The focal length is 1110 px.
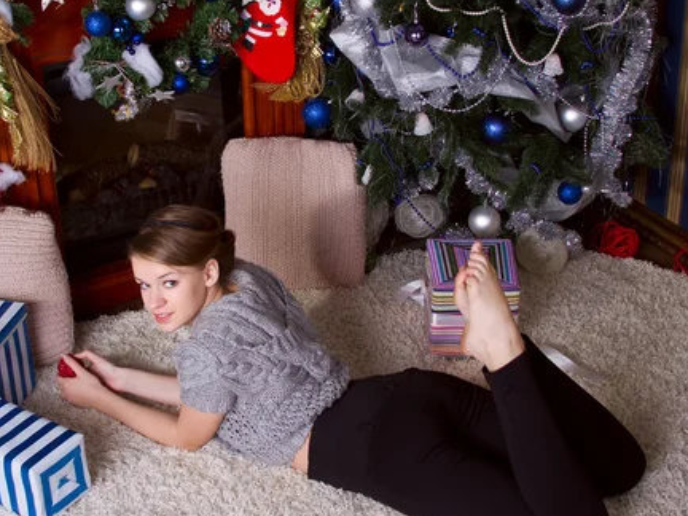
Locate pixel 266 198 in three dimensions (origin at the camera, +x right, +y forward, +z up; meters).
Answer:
(-0.22, 3.16, 0.17)

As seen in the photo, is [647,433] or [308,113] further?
[308,113]

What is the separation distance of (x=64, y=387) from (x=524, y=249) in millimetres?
1417

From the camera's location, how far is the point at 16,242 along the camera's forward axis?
9.21 feet

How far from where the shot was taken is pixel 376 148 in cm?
314

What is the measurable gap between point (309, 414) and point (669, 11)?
5.84 ft

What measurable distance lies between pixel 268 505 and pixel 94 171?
45.2 inches

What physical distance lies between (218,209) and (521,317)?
96cm

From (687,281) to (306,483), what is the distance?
4.73 ft

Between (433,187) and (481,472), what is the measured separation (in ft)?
4.22

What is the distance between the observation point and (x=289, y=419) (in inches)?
92.7

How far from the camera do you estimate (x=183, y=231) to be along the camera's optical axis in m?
2.25

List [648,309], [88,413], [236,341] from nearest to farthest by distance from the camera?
[236,341] < [88,413] < [648,309]

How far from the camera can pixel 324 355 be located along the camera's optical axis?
7.82 ft

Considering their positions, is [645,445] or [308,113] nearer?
[645,445]

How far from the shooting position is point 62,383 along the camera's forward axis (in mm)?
2708

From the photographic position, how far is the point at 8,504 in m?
2.36

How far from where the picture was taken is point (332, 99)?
313 cm

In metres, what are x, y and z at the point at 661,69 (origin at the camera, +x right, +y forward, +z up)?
(0.97, 3.41, 0.58)

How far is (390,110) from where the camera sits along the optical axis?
120 inches

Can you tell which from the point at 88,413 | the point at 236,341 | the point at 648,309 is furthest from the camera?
the point at 648,309

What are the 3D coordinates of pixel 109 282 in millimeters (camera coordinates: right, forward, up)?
(-670, 3148, -70)
